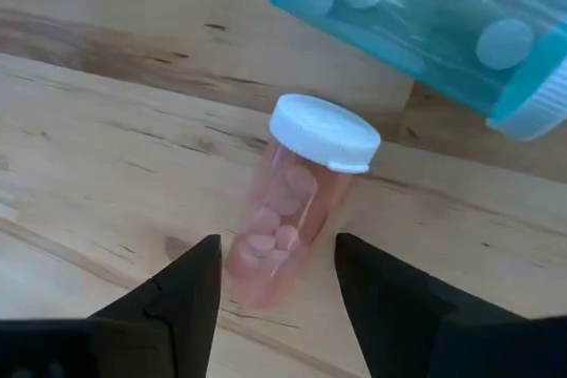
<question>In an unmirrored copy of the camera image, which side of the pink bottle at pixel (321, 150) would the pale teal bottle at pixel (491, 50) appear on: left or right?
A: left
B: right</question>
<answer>B</answer>
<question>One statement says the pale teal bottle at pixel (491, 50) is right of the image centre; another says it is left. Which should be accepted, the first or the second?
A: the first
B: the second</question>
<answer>A</answer>
